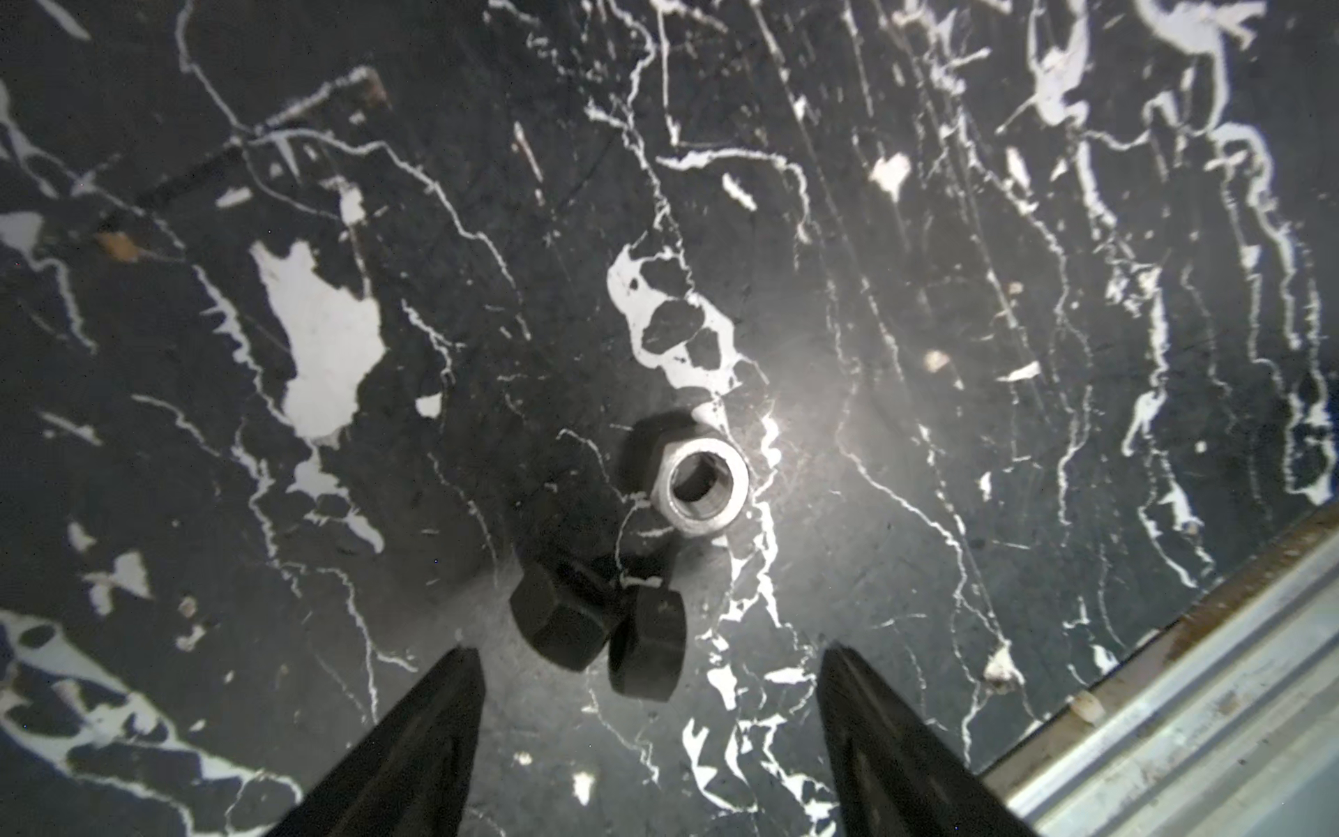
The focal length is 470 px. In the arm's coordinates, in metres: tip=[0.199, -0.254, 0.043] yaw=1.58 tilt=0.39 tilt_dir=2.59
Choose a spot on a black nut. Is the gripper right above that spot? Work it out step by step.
Black nut: at (648, 640)
Spot straight below the gripper: (645, 640)
Gap right in the image ≈ 0.001 m
Gap up in the image ≈ 0.000 m
Image right, in the arm's axes = (cos(yaw), sin(yaw)) = (cos(1.58), sin(1.58)) = (-0.009, 1.000)
Image up, in the arm's axes = (-sin(yaw), cos(yaw)) = (-1.000, -0.009)
Move = gap right · image right + gap up · image up = 0.001 · (-0.009, 1.000) + 0.000 · (-1.000, -0.009) = (0.000, 0.001) m
Goal = tip + move = (0.199, -0.254) + (0.000, 0.001) = (0.199, -0.253) m
Length of the move = √(0.000² + 0.001²) = 0.001 m
Lined up (within 0.02 m)? 0.001 < 0.02, so yes
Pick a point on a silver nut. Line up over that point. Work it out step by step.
Silver nut: at (699, 475)
Spot straight below the gripper: (645, 640)
Gap right in the image ≈ 0.019 m
Gap up in the image ≈ 0.029 m
Image right, in the arm's axes = (cos(yaw), sin(yaw)) = (cos(1.58), sin(1.58)) = (-0.009, 1.000)
Image up, in the arm's axes = (-sin(yaw), cos(yaw)) = (-1.000, -0.009)
Move = gap right · image right + gap up · image up = 0.019 · (-0.009, 1.000) + 0.029 · (-1.000, -0.009) = (-0.029, 0.019) m
Goal = tip + move = (0.199, -0.254) + (-0.029, 0.019) = (0.170, -0.235) m
Length of the move = √((-0.029)² + 0.019²) = 0.035 m
Lined up already (within 0.02 m)? 0.035 ≥ 0.02, so no
